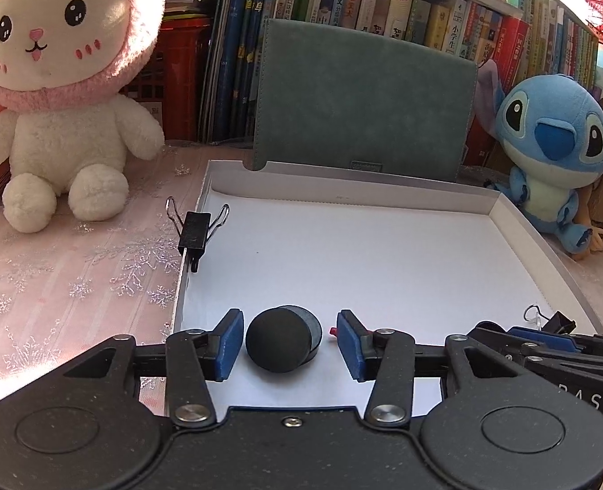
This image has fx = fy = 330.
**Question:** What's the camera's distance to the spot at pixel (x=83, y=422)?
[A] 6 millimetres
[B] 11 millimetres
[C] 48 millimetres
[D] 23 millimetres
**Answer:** C

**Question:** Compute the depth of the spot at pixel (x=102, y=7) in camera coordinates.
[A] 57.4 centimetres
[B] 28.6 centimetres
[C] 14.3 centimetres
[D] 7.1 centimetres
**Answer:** C

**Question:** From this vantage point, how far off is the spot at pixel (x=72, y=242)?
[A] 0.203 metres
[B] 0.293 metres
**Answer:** A

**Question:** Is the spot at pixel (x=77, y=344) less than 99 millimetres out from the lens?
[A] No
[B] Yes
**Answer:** A

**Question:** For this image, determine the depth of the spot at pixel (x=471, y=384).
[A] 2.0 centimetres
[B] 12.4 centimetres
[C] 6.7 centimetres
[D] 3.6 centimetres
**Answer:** C

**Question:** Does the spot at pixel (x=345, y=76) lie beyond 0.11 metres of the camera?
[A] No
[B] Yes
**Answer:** B

